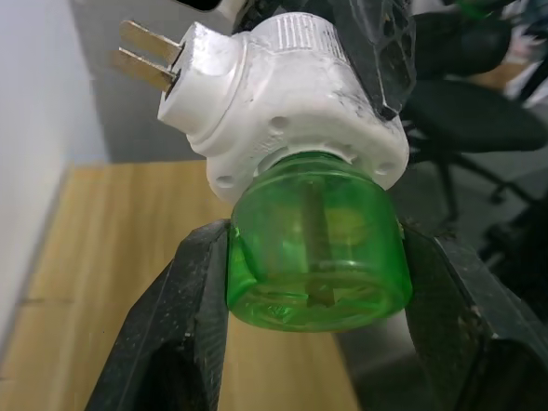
Question: What is the distance between the camera and the spot at [426, 281]?
Answer: 75 millimeters

Question: Of the spot at [272, 269] and the spot at [112, 218], which lies nearer to the camera?
Answer: the spot at [272, 269]

Question: Can you estimate how far the spot at [112, 218] is from the spot at [426, 281]?
Answer: 460 millimeters

